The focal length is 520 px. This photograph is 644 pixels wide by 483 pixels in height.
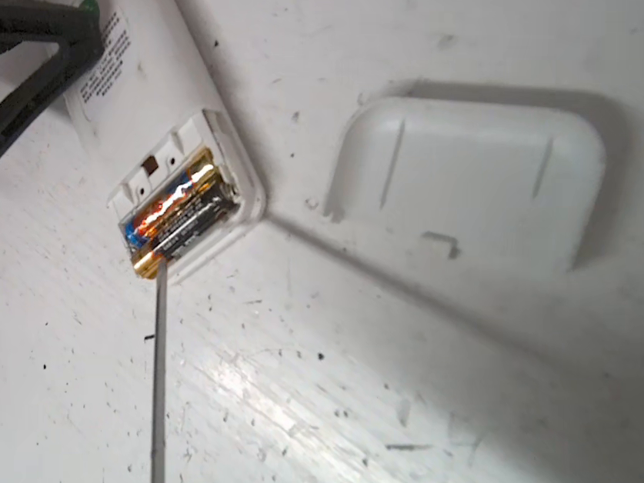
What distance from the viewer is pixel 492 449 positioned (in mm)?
135

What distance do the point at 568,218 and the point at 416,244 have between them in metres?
0.031

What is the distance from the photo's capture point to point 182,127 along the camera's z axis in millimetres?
155

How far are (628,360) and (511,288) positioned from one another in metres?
0.024

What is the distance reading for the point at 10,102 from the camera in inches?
6.14

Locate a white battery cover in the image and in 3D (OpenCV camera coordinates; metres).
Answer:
[470, 174], at (0.031, -0.014, 0.136)

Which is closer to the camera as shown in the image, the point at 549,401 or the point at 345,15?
the point at 549,401

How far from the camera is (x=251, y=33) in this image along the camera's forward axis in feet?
0.539

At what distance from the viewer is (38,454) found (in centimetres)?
21.1

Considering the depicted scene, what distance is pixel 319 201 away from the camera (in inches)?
6.06

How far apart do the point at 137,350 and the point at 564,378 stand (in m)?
0.129

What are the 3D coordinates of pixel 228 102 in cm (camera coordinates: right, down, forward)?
(-3.0, -4.1, 16.8)

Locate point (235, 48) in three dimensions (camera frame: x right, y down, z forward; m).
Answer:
(-0.028, -0.056, 0.167)

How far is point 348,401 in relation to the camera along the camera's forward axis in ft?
0.491

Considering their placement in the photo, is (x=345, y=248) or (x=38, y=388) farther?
(x=38, y=388)

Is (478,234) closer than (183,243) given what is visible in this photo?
Yes

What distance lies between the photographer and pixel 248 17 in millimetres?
164
